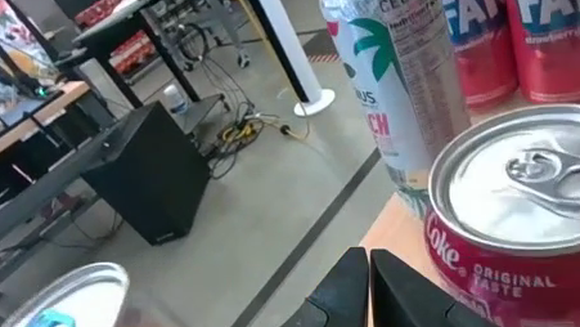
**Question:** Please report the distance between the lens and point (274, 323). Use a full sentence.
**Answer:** From the look of it, point (274, 323) is 1.58 m from the camera.

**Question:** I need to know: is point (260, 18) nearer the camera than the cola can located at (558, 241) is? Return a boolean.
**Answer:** False

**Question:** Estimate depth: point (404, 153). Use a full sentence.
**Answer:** From the viewpoint of this photo, point (404, 153) is 0.23 m away.

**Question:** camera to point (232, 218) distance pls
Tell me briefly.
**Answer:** From the lens, point (232, 218) is about 2.26 m away.

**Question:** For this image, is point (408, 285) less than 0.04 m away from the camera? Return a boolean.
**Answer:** False

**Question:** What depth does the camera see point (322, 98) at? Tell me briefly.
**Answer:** Point (322, 98) sits 2.77 m from the camera.

